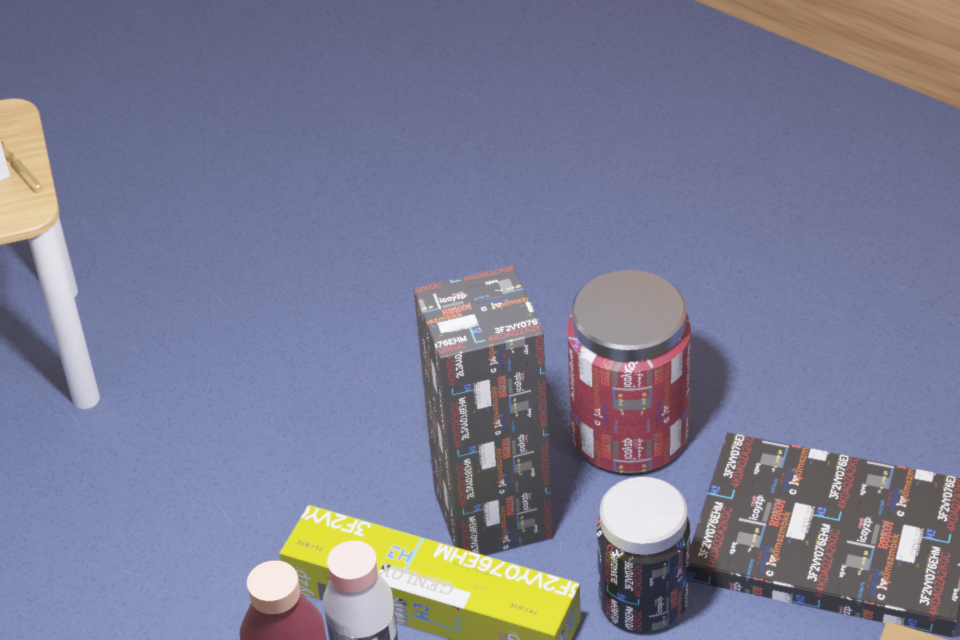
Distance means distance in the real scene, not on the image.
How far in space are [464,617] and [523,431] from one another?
0.421 ft

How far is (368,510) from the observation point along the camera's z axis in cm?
148.3

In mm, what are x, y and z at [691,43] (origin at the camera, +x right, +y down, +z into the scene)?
(187, -245, 1853)

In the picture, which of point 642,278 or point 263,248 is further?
point 263,248

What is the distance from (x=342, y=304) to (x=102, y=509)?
260 millimetres

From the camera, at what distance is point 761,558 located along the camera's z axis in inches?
55.51

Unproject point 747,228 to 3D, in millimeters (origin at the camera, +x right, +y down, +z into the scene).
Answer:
(214, -73, 1674)

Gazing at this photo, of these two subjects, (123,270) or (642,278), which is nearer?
(642,278)

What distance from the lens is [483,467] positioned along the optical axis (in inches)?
54.51

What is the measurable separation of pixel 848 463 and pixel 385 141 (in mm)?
525

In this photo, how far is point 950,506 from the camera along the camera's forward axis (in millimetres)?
1434

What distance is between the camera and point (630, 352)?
4.617ft

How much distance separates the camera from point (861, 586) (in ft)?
4.555

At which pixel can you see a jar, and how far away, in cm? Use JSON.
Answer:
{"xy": [629, 371], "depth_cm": 141.6}

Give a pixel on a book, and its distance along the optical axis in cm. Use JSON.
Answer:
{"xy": [832, 534], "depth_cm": 142.1}

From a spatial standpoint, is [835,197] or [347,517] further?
[835,197]

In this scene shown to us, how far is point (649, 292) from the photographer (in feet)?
4.729

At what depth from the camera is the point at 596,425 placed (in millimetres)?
1464

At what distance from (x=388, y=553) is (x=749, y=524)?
0.248m
